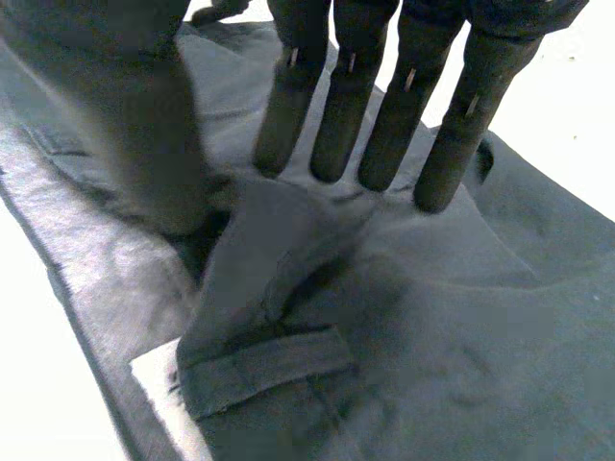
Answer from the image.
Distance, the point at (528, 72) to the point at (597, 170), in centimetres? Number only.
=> 18.7
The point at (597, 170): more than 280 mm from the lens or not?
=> yes
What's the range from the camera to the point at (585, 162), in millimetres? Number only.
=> 581
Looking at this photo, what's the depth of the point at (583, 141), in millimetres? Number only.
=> 576
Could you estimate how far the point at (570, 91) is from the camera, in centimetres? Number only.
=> 57.3
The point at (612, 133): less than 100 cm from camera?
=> yes
